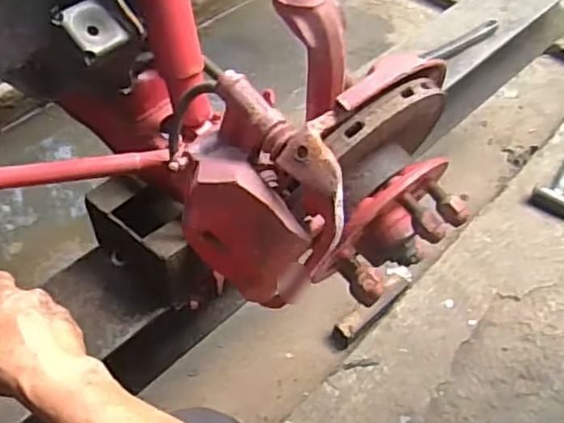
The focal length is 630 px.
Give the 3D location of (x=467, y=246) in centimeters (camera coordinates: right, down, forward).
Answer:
(35.2, 6.8, 118.0)

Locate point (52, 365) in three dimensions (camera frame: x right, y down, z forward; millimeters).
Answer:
(-165, 111, 444)

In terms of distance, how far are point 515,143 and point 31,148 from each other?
111.4cm

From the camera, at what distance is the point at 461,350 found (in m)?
1.034

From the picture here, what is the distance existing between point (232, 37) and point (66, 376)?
4.568 ft

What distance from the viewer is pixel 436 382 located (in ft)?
3.249

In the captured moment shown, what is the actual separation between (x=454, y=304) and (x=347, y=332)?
0.193 m

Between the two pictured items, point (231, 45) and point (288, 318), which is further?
point (231, 45)

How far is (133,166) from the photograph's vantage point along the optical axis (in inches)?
25.09

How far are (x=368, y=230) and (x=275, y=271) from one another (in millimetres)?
104

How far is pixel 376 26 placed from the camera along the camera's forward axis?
5.939ft

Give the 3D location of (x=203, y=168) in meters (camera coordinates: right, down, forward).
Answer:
(-0.060, -0.031, 0.488)

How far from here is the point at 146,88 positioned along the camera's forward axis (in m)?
0.700

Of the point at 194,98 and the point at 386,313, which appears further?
the point at 386,313

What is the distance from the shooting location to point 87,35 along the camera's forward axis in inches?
22.86

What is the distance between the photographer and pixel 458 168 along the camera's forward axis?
56.82 inches

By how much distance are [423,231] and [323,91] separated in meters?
0.134

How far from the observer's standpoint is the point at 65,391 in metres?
0.420

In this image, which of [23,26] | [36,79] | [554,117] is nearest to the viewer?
[23,26]

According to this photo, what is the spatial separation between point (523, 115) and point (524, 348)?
2.298 ft

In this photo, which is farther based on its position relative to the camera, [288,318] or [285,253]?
[288,318]

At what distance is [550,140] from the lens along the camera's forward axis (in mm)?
1390

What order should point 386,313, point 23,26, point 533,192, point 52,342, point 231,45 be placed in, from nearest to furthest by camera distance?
point 52,342
point 23,26
point 386,313
point 533,192
point 231,45
